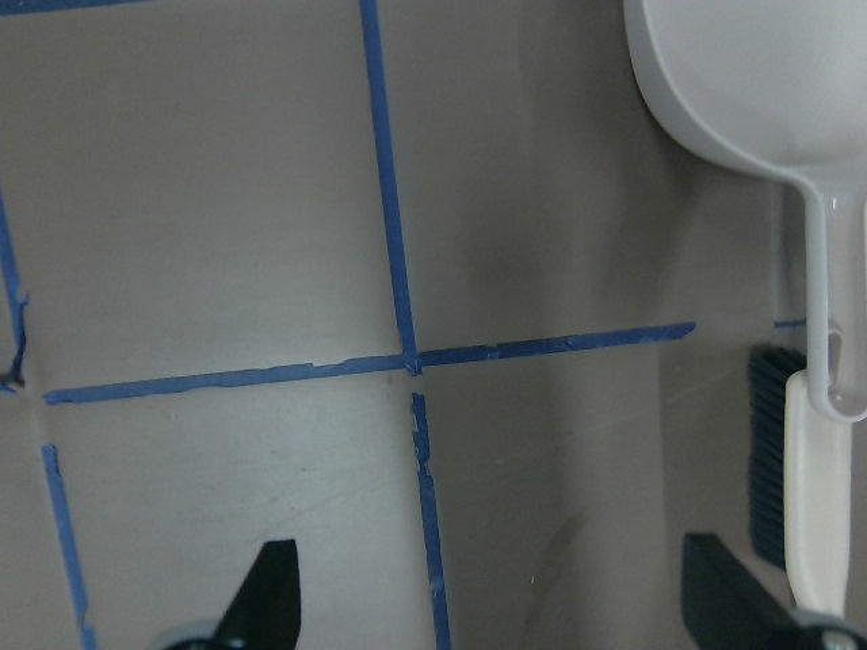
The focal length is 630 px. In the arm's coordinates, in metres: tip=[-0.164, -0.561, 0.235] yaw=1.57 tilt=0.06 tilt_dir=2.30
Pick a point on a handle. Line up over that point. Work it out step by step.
Handle: pixel (835, 210)
Going straight down, the gripper lands at: (443, 387)
Gap right in the image: about 0.206 m
Gap up in the image: about 0.101 m
Image right, in the arm's axes = (cos(yaw), sin(yaw)) = (cos(1.57), sin(1.57)) = (0.001, 1.000)
Image up, in the arm's axes = (-sin(yaw), cos(yaw)) = (-1.000, 0.001)
Move = gap right * image right + gap up * image up = 0.206 * (0.001, 1.000) + 0.101 * (-1.000, 0.001) = (-0.101, 0.206) m
New position = tip + move = (-0.164, -0.561) + (-0.101, 0.206) = (-0.265, -0.355) m
Length of the move = sqrt((-0.101)^2 + 0.206^2) = 0.229 m
Lined up already (within 0.02 m)? 0.229 >= 0.02, so no
